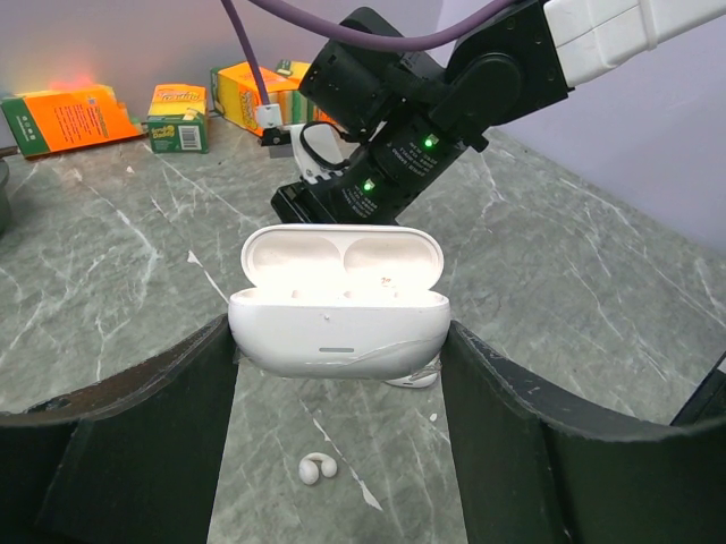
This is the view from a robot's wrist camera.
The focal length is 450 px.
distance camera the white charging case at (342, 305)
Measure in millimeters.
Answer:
125 mm
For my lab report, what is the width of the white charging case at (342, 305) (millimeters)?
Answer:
64 mm
